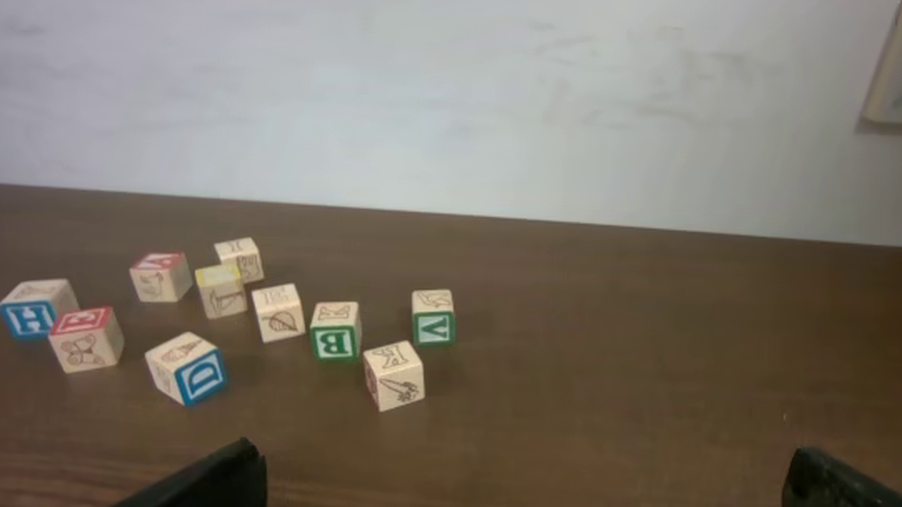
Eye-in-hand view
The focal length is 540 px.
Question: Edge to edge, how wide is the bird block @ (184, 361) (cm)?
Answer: around 4.3 centimeters

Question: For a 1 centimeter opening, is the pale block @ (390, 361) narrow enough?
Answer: no

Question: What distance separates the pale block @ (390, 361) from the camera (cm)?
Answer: around 34.3 centimeters

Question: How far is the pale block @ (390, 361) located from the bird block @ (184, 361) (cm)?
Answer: around 12.6 centimeters

